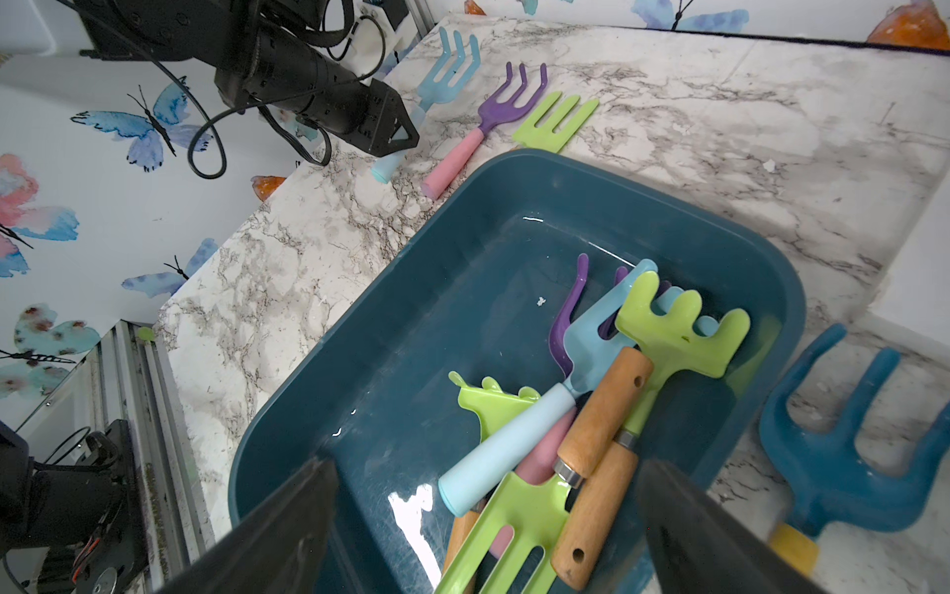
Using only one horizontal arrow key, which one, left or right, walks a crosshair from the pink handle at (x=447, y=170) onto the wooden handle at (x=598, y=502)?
right
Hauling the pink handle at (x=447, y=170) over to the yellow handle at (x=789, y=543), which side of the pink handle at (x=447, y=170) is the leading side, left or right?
right
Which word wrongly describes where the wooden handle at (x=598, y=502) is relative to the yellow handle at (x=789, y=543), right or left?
right
